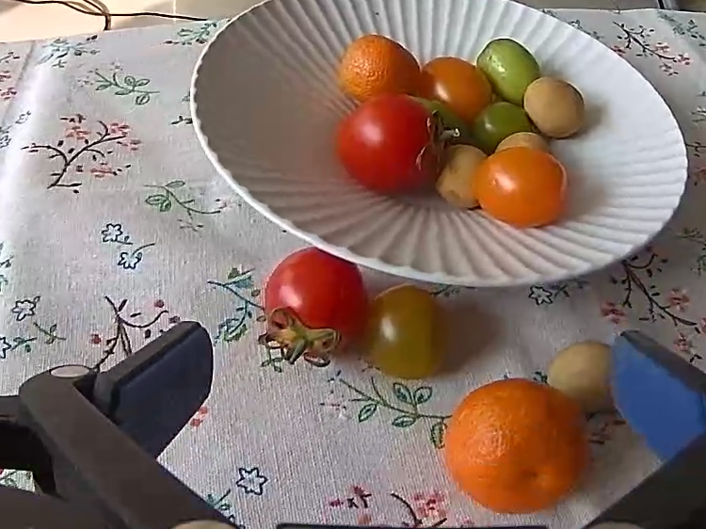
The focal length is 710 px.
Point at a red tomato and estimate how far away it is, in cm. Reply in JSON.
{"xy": [387, 139], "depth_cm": 26.0}
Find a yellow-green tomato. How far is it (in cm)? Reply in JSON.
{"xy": [403, 335], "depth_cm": 21.9}
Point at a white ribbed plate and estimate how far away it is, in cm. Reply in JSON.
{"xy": [267, 102], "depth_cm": 28.7}
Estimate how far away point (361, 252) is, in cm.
21.1
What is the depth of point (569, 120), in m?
0.30
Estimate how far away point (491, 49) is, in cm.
32.1
